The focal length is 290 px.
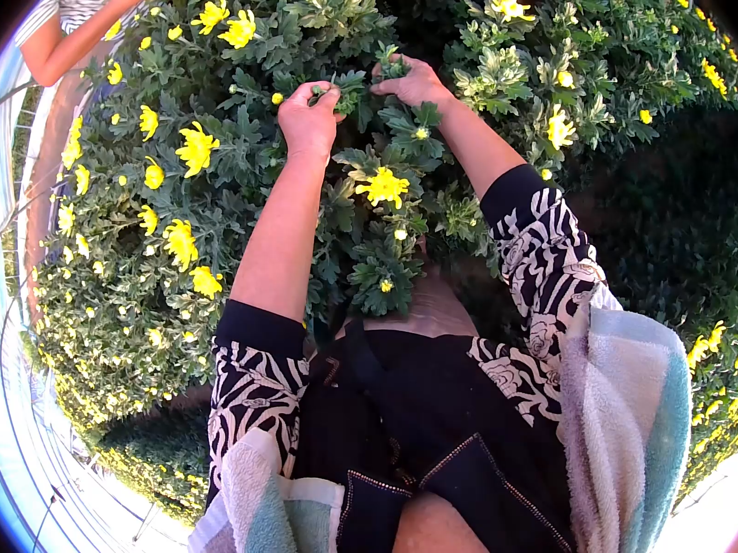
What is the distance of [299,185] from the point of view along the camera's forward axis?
0.950 ft

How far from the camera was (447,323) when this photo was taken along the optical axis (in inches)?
17.42

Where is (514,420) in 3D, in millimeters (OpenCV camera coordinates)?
(113, 112, 180)

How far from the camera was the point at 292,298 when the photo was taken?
27.8cm

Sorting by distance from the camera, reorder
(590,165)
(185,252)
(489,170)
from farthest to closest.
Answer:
(590,165), (185,252), (489,170)

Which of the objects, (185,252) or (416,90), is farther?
(185,252)

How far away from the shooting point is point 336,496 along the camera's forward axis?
15.3cm

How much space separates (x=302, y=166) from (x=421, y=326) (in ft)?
0.900

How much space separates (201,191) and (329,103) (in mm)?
289

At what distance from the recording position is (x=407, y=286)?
0.395 metres

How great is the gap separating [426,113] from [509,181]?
13.1 centimetres

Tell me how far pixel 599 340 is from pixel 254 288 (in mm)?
294

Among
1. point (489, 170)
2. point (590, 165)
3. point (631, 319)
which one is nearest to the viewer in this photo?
point (631, 319)

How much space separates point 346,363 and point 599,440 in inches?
11.05

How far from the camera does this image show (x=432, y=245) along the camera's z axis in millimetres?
1173

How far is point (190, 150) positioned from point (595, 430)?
0.479m

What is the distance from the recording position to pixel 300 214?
0.966ft

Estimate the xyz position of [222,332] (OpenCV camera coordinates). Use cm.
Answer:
(-13.9, 5.2, 24.0)

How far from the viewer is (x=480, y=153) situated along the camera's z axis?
0.957ft

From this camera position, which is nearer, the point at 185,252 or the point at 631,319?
the point at 631,319

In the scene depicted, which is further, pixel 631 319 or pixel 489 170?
pixel 489 170

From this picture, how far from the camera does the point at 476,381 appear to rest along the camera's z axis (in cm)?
23.4

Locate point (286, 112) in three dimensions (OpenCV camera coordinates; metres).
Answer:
(-0.103, -0.203, 0.300)
